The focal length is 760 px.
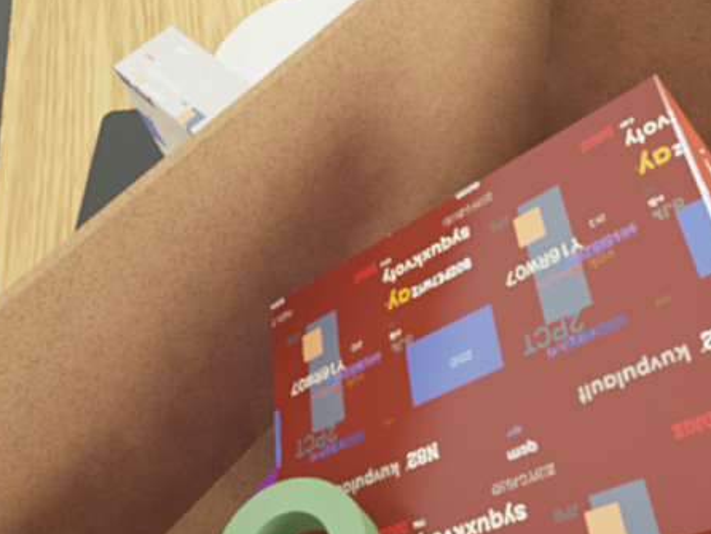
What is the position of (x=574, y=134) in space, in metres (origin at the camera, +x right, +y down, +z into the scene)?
(0.081, -0.049, 0.276)

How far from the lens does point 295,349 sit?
337mm

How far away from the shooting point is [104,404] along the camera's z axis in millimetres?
335

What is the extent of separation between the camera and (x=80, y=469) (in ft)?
1.14

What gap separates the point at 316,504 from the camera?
10.26 inches

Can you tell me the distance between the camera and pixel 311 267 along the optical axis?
397 mm

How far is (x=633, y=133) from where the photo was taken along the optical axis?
259mm

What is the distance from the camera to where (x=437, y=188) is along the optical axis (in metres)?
0.45

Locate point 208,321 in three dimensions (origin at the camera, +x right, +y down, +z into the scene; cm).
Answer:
(-6.8, 2.5, 35.7)

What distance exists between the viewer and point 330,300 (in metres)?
0.33

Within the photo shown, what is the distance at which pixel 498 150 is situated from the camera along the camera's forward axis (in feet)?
1.59
